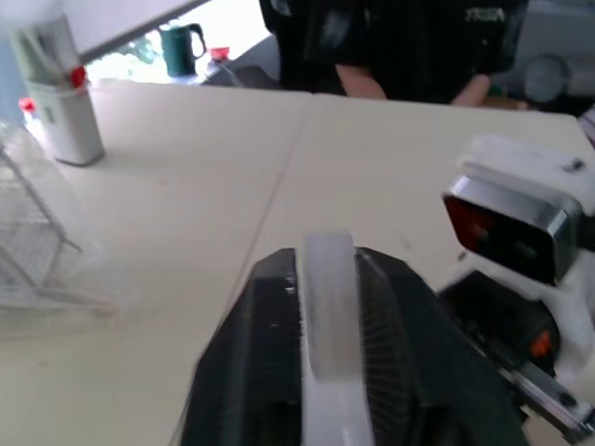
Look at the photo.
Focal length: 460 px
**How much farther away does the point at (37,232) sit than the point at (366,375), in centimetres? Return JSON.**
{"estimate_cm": 27}

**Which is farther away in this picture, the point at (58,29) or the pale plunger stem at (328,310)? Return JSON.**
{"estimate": "point at (58,29)"}

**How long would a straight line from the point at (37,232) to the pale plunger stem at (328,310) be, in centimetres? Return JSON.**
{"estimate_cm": 34}

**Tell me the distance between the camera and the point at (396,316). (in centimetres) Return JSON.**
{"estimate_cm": 7}

